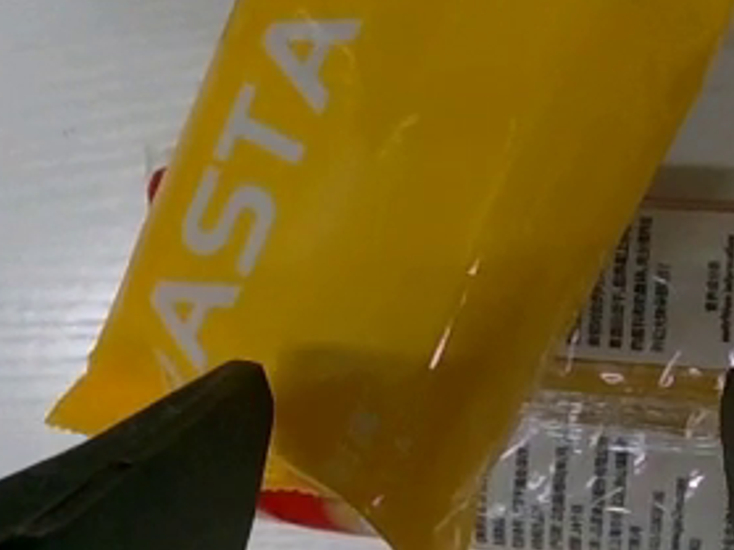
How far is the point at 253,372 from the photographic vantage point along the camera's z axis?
0.150 m

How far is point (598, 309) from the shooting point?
0.708ft

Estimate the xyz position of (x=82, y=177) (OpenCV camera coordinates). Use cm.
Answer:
(-7.2, -2.5, 28.1)

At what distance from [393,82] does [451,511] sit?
0.066 meters

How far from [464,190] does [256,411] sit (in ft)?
0.141

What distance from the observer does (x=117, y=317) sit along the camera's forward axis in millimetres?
183

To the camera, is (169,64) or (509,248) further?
(169,64)

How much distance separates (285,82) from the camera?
0.167 meters

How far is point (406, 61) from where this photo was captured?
156mm

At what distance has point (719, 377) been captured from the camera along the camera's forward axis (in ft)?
0.687

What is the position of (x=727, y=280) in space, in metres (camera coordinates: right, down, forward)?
(0.076, 0.001, 0.209)

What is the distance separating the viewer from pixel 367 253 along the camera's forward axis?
156mm

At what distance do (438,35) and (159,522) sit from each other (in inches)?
3.16

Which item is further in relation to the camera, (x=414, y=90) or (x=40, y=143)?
(x=40, y=143)

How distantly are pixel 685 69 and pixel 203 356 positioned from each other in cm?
8.8

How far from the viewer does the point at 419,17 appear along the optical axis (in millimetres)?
156

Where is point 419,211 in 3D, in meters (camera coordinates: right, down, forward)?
(0.008, -0.009, 0.152)

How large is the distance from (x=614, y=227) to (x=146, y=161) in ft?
0.496

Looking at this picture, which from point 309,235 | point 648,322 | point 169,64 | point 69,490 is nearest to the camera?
point 69,490

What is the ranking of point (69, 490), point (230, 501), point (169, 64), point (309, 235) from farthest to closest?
point (169, 64)
point (309, 235)
point (230, 501)
point (69, 490)

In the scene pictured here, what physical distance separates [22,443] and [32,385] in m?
0.016

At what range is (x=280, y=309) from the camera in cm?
16.2

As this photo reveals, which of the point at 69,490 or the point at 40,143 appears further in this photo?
the point at 40,143
